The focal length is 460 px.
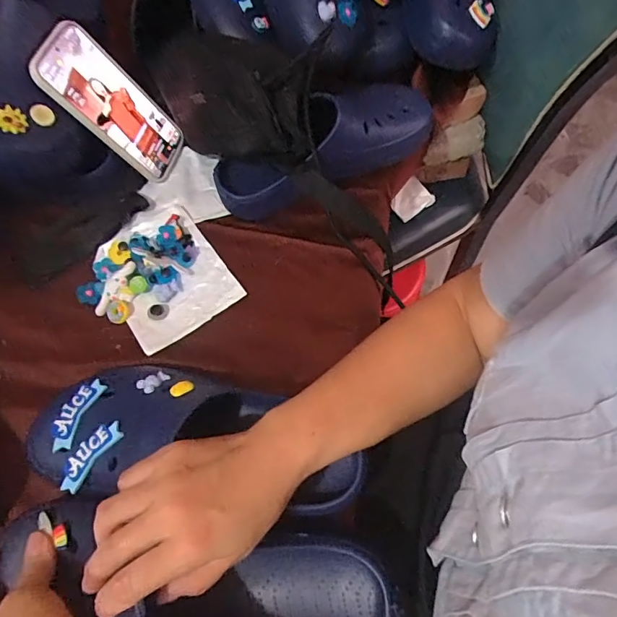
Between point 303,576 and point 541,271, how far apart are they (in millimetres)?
284

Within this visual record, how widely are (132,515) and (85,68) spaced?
0.44m

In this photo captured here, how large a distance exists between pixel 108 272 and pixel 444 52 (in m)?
0.49

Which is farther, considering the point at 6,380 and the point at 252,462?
the point at 6,380

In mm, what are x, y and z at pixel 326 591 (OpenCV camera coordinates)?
(13, 215, 351)

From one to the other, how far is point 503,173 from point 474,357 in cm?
39.9

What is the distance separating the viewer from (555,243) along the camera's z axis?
0.926ft

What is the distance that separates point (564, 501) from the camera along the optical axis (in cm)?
19.2

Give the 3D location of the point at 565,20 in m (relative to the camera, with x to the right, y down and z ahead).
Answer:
(0.265, -0.297, 0.475)

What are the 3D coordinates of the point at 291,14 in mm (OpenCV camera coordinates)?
(-20, -350, 549)

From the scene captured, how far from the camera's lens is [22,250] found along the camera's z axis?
0.49 m

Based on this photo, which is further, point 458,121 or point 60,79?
point 458,121

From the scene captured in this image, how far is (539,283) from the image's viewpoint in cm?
30.4

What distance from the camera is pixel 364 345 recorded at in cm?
39.5

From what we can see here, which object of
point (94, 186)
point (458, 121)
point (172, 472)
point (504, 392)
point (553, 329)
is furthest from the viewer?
point (458, 121)

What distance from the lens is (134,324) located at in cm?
47.6

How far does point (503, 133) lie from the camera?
2.082 ft

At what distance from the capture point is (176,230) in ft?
1.66

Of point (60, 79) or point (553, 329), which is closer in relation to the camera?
point (553, 329)

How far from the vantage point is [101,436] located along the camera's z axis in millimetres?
366

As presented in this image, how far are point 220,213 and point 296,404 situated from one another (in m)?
0.27

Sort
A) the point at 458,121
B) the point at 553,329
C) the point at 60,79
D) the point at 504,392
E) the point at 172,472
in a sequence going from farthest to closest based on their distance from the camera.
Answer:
1. the point at 458,121
2. the point at 60,79
3. the point at 172,472
4. the point at 504,392
5. the point at 553,329

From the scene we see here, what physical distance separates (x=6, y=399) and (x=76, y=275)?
144 millimetres
